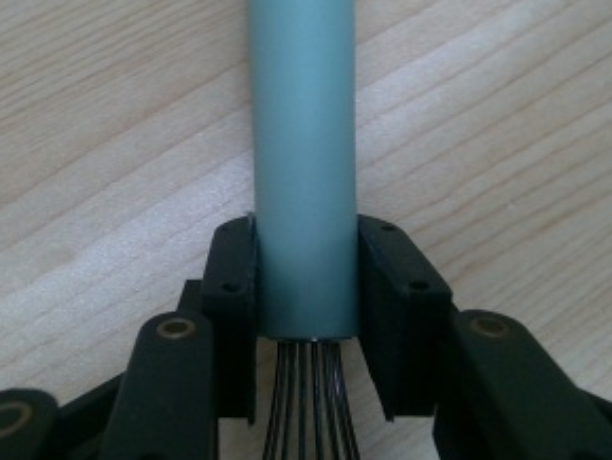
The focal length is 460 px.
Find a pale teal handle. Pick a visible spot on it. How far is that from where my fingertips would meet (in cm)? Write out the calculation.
Where the fingertips would meet: at (295, 259), depth ≈ 11.4 cm
Pale teal handle: at (301, 3), depth ≈ 8.4 cm
Forward = object depth - fingertip depth = 8.4 - 11.4 = -3.0 cm
Right of the fingertips ≈ -0.1 cm
Down from the fingertips ≈ -4.9 cm
Straight-line distance = √(forward² + right² + down²) = √((-3.0)² + (-0.1)² + (-4.9)²) = 5.7 cm
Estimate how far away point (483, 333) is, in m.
0.068
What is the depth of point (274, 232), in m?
0.088
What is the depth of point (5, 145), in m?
0.122
